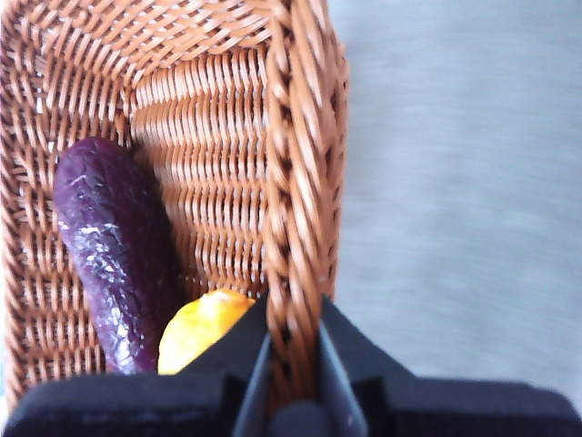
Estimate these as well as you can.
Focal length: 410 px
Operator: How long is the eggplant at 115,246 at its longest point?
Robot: about 0.107 m
